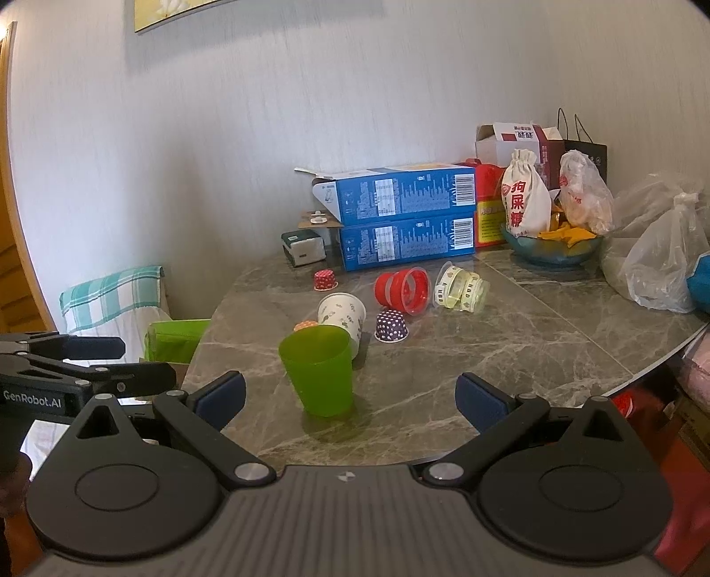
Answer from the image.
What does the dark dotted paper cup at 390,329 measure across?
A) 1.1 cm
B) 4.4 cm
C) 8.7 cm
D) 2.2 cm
B

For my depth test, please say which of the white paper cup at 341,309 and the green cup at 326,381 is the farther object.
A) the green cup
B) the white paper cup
B

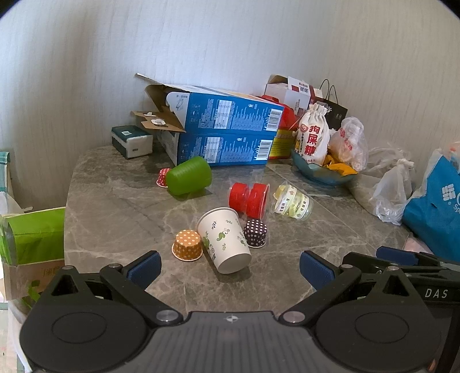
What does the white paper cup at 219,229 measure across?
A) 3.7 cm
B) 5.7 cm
B

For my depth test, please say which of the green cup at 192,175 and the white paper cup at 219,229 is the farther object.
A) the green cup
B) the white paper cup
A

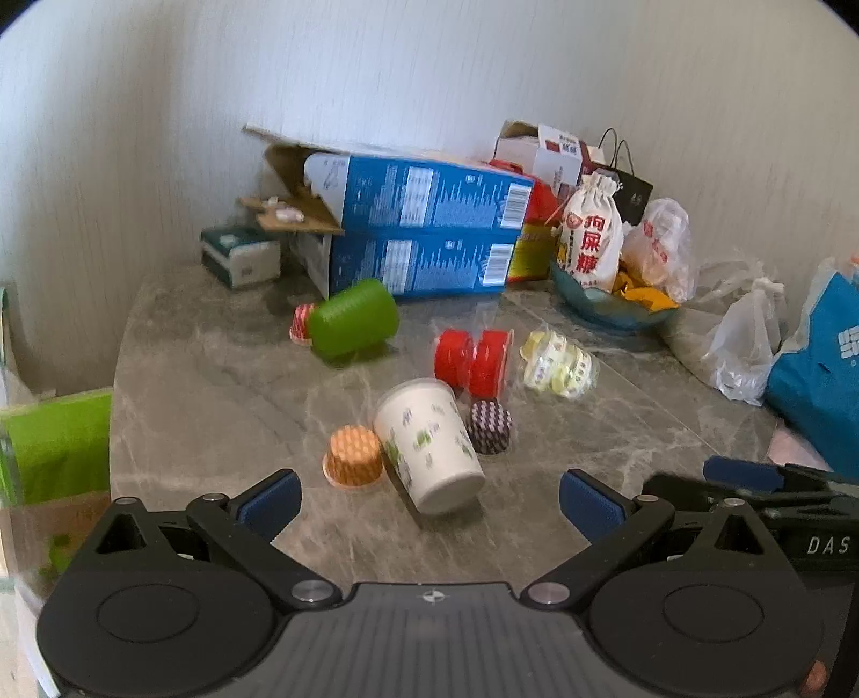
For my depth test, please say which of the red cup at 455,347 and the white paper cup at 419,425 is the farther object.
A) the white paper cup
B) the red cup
B

